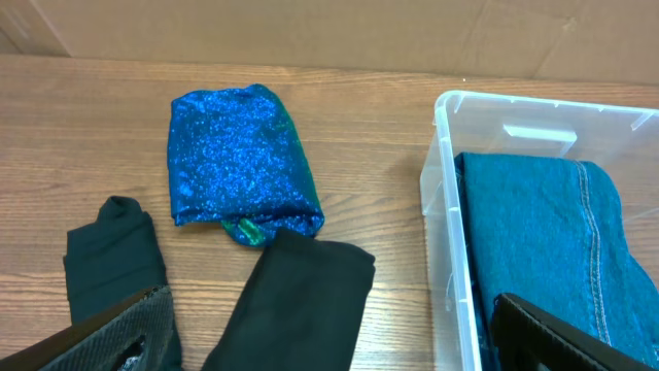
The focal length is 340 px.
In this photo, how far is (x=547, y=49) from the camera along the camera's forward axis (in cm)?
55.4

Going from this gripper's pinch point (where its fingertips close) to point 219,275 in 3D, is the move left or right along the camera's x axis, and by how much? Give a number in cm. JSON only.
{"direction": "left", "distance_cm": 12.9}

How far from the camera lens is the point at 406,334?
36.8 cm

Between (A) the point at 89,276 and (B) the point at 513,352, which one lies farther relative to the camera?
(A) the point at 89,276

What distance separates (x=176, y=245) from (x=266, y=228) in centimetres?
11.6

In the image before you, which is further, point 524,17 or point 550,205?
point 524,17

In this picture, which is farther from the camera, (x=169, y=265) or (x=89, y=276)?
(x=169, y=265)

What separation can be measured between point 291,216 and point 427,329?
0.20 meters

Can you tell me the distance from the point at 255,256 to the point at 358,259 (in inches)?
5.12

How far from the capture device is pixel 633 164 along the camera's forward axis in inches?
16.70

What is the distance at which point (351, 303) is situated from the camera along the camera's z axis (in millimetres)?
338

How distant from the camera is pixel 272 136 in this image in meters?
0.43

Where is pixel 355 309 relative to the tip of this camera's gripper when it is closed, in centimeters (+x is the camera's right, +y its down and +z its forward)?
(2.6, 9.1, 24.4)

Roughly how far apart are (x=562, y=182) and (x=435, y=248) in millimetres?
164

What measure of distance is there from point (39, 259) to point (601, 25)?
0.85 meters

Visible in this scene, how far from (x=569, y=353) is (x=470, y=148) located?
0.39 m

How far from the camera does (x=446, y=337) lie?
13.36 inches

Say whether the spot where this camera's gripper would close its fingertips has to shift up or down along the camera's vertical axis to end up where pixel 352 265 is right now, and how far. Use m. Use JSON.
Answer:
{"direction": "down", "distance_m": 0.049}

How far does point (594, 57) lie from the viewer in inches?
22.26

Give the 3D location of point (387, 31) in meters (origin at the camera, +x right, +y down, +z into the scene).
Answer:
(0.090, -0.246, 0.529)

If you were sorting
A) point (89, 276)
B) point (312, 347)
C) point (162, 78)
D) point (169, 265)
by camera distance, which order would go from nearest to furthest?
point (312, 347) → point (89, 276) → point (169, 265) → point (162, 78)

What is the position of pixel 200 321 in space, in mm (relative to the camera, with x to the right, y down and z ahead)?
(-143, 147, 364)

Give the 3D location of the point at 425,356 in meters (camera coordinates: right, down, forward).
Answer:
(0.102, 0.182, 0.358)

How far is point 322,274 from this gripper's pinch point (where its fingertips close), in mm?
253

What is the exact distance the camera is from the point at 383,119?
0.53 meters

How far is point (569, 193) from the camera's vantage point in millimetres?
375

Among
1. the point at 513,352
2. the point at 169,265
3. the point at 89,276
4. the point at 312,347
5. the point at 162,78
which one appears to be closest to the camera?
the point at 513,352
